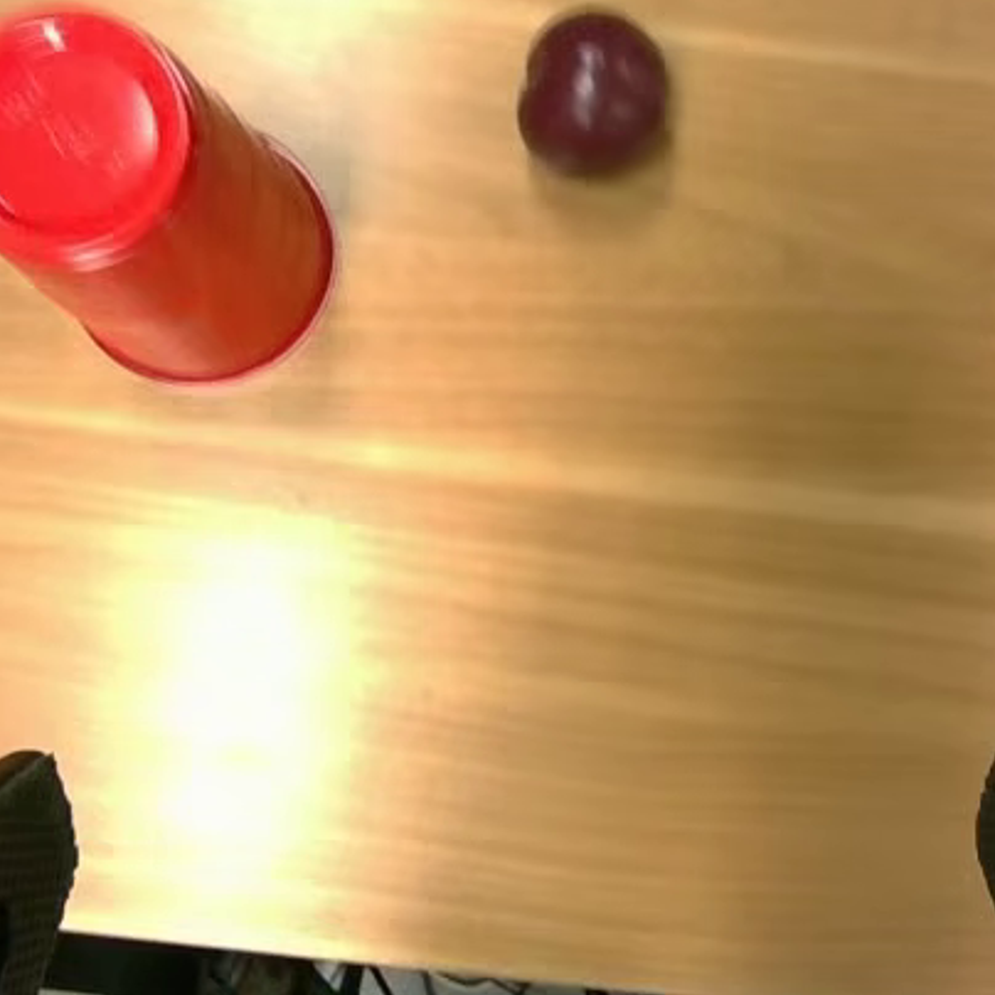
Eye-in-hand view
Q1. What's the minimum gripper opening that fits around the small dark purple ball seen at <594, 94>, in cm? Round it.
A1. 5 centimeters, roughly.

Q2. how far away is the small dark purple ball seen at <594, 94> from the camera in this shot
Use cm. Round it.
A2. About 30 centimeters.

